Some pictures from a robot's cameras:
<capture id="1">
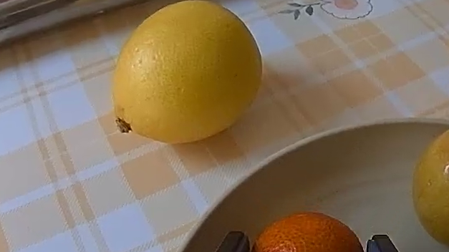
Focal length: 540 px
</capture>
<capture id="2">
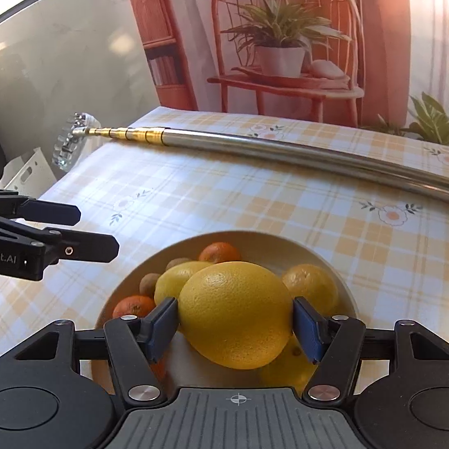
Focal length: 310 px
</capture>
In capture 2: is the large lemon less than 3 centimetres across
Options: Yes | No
No

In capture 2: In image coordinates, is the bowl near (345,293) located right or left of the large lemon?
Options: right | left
right

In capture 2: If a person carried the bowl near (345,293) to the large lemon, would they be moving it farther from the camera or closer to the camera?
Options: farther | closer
closer

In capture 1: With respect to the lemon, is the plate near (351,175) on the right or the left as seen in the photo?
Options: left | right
right

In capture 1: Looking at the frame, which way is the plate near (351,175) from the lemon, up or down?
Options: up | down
down

